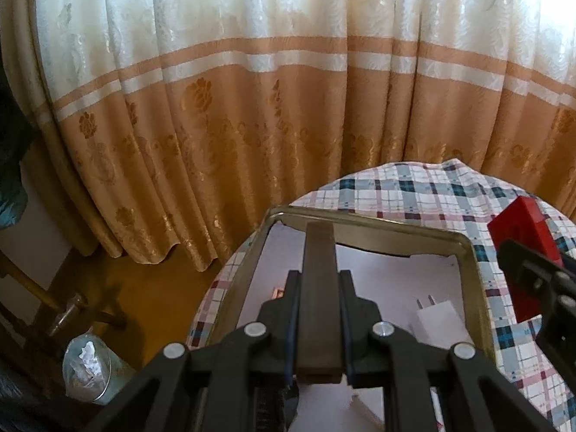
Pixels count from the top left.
**Question:** Suppose a detector swapped the horizontal pixel positions of the dark brown bar and the white charger, with x growing rightward. Would the x-value it gives the dark brown bar be too large or too small?
**Answer:** too large

**Question:** If the two objects were slid sideways until they lined up along the camera's line of sight, which would be blocked from view, the white charger or the dark brown bar?
**Answer:** the white charger

**Question:** Relative to the white charger, is the camera's pointing error a rightward one?
**Answer:** no

**Question:** If an editor dragged the two together until they overlapped, respecting occlusion by depth, which of the dark brown bar or the white charger would get covered?
**Answer:** the white charger

